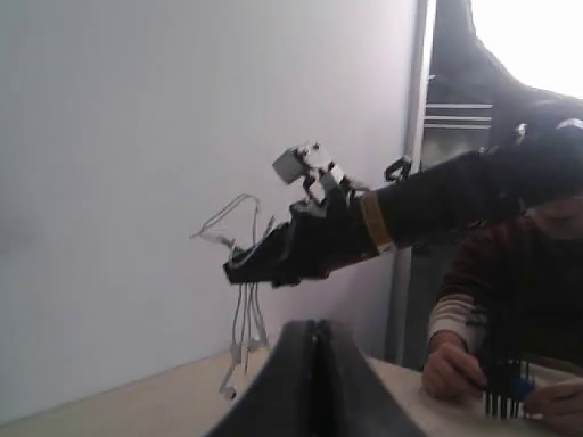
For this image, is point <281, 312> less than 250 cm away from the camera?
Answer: Yes
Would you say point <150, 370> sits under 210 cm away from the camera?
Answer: Yes
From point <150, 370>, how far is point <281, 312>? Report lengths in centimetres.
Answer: Approximately 33.2 cm.
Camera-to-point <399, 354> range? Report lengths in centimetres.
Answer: About 161.1 cm from the camera.
